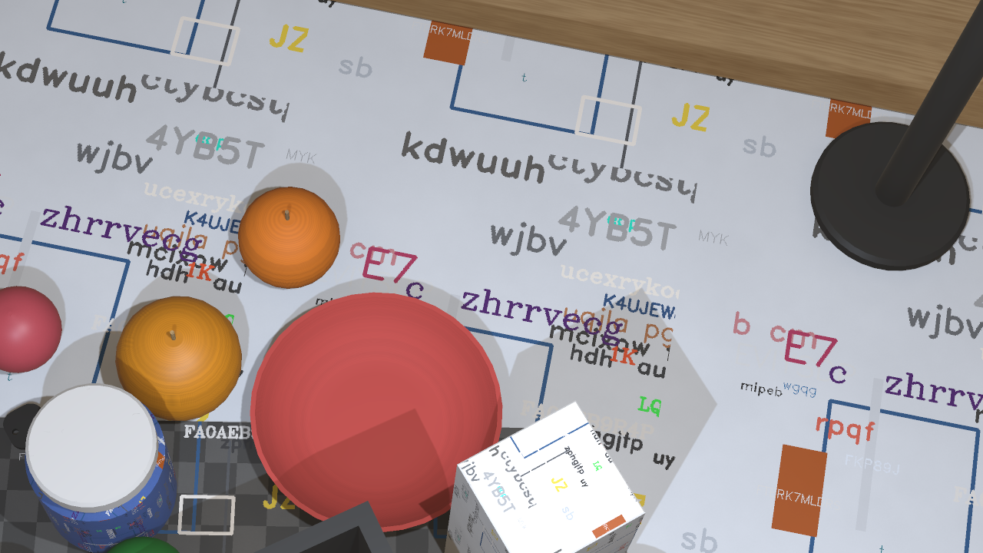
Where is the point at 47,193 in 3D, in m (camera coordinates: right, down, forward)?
(-0.288, -0.054, 1.270)

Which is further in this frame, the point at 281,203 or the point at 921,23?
the point at 921,23

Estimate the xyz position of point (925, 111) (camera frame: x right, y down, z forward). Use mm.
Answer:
(260, -99, 1177)

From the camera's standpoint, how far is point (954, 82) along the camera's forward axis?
1.131 m

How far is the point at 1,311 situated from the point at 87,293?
0.248 feet

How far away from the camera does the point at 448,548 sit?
3.817 feet

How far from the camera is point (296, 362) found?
1.219 m

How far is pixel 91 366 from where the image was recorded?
1228mm

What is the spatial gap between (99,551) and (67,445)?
98mm

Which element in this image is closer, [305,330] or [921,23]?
[305,330]

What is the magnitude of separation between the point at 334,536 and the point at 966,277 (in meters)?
0.493

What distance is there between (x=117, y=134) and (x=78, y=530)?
0.288m

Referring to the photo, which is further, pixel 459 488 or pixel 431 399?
pixel 431 399

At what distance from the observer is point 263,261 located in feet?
3.975

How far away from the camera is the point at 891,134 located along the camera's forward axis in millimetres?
1307

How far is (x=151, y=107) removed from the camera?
1298 millimetres

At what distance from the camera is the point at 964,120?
2089 mm

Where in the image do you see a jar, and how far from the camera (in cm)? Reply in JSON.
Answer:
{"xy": [100, 466], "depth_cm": 109.9}
